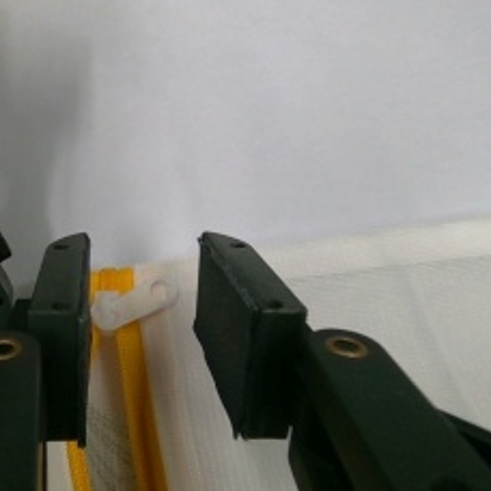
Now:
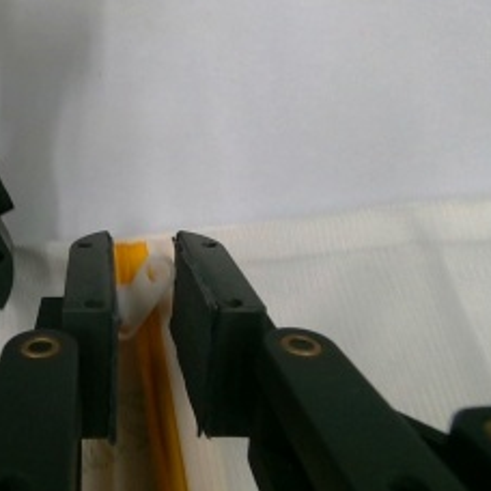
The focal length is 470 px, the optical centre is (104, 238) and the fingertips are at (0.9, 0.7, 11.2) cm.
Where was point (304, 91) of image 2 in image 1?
[283, 133]
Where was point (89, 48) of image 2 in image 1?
[79, 104]
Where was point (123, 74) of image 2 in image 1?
[112, 126]
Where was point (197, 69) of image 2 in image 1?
[180, 118]
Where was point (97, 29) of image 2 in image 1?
[86, 86]
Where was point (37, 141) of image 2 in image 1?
[33, 191]
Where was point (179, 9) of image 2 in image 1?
[161, 65]
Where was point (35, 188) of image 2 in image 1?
[33, 237]
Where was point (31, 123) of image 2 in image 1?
[27, 175]
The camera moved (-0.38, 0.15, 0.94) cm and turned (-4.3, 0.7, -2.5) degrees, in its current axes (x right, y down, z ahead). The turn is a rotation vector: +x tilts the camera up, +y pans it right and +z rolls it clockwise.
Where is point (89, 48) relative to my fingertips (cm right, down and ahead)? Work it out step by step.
Match in image 1: (79, 104)
Lens distortion: small
Without the rotation = (79, 104) rotated by (4.3, -0.7, 2.5) degrees = (79, 64)
Disparity in y = 64 - 48 = 16 px
Pixels from centre = 64 - 238 = -174 px
Depth = (focal length * move down - pixels from centre * move ahead) / disparity = (470 * 0.15 - (-174) * 0.94) / 16 = (70.5 - (-163.56)) / 16 = 234.06 / 16 = 14.6 cm
Right of the camera = (x - centre x) * depth / focal length = (89 - 104) * 14.6 / 470 = -0.5 cm
Down from the camera = (y - centre y) * depth / focal length = (48 - 238) * 14.6 / 470 = -5.9 cm
From the fingertips = (right, down, depth) - fingertips = (-0.5, -5.9, 14.6) - (0.9, 0.7, 11.2) = (-1.4, -6.6, 3.4) cm
Between the fingers? no
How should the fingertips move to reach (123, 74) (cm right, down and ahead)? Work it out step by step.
Match in image 1: (112, 126)
Lens distortion: small
Without the rotation = (112, 126) rotated by (4.3, -0.7, 2.5) degrees = (112, 88)
Disparity in y = 88 - 74 = 14 px
Pixels from centre = 88 - 238 = -150 px
Depth = (focal length * move down - pixels from centre * move ahead) / disparity = (470 * 0.15 - (-150) * 0.94) / 14 = (70.5 - (-141)) / 14 = 211.5 / 14 = 15.1 cm
Right of the camera = (x - centre x) * depth / focal length = (123 - 104) * 15.1 / 470 = 0.6 cm
Down from the camera = (y - centre y) * depth / focal length = (74 - 238) * 15.1 / 470 = -5.3 cm
From the fingertips = (right, down, depth) - fingertips = (0.6, -5.3, 15.1) - (0.9, 0.7, 11.2) = (-0.3, -6.0, 3.9) cm
Between the fingers? no
